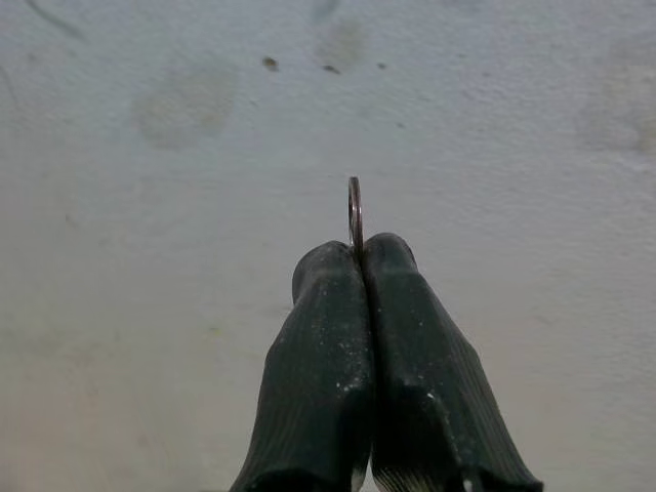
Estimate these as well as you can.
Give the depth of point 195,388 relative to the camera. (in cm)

41.6 centimeters

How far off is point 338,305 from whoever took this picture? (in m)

0.068 meters

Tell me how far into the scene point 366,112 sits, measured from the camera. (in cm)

24.6 centimeters

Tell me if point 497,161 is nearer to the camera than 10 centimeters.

no

